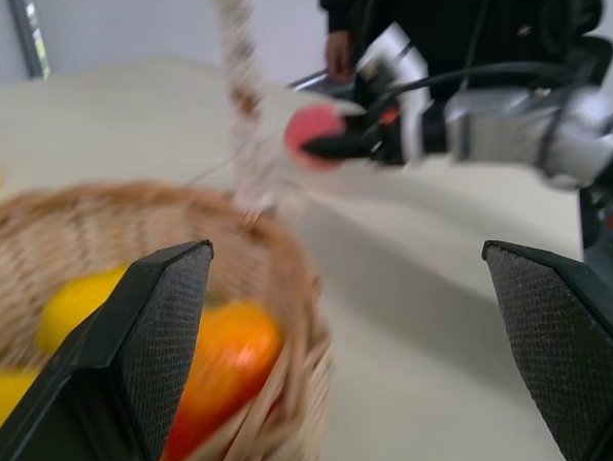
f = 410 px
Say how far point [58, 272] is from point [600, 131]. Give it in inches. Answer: It comes to 14.6 in.
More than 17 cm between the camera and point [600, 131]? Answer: Yes.
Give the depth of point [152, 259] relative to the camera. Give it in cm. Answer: Maybe 8.1 cm.
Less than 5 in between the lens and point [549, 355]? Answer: Yes.
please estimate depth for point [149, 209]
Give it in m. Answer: Close to 0.246 m.
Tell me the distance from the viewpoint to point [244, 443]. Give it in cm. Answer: It's 11.5 cm away.
